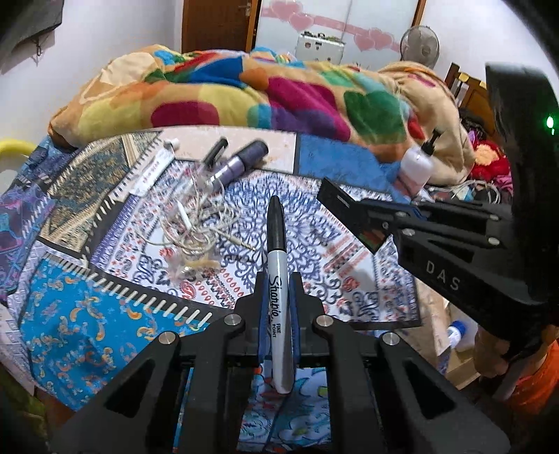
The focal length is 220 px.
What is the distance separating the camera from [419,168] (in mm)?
337

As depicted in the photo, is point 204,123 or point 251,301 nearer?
point 251,301

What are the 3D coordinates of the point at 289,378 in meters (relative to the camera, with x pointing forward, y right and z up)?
(0.091, 0.005, -0.079)

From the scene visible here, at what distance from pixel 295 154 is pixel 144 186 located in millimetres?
201

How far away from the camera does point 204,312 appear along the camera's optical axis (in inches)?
5.89

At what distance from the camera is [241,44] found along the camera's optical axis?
5.837 ft

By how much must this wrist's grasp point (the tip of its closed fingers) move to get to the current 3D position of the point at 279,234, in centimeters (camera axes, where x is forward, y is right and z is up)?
(0.9, 0.0, 2.9)

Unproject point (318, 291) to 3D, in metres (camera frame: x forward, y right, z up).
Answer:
(0.173, 0.032, -0.055)

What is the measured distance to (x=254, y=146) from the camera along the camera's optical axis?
24.2 cm

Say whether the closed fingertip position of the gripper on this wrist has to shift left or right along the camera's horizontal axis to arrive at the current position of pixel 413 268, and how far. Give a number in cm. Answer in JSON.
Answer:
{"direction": "right", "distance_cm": 6.5}

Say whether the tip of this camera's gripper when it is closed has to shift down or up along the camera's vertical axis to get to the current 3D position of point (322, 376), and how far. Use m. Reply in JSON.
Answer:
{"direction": "down", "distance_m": 0.079}

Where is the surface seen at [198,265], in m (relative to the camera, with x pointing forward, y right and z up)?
(0.172, -0.070, -0.034)

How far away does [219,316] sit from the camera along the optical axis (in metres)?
0.149

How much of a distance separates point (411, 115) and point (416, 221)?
50.2 cm

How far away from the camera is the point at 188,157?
0.256m

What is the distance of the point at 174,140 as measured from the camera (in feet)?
0.831

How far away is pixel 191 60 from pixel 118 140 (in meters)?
0.381

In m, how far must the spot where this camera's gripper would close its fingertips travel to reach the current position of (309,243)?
0.078

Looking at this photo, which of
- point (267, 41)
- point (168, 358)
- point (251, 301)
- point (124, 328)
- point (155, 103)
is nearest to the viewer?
point (168, 358)

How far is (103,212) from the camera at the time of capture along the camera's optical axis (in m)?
0.187

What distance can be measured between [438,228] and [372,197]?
170 millimetres

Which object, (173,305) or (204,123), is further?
(204,123)

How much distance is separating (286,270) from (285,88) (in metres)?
0.370

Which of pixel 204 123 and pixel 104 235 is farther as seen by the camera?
pixel 204 123

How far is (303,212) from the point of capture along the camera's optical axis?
0.223 m

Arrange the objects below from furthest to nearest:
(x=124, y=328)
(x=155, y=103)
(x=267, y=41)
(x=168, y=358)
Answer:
(x=267, y=41)
(x=155, y=103)
(x=124, y=328)
(x=168, y=358)

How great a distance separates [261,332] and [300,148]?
0.887 ft
